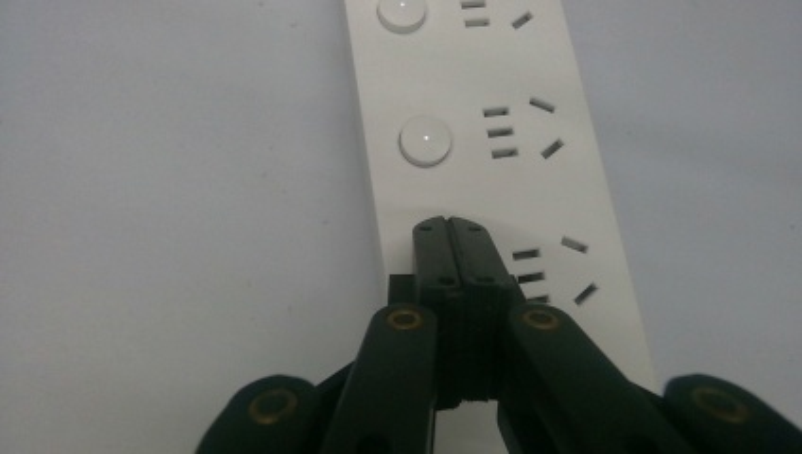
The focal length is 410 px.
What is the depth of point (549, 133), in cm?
12.3
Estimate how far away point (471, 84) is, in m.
0.125
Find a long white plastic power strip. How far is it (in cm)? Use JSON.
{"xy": [483, 150], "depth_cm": 12.1}
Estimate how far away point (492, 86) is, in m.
0.125
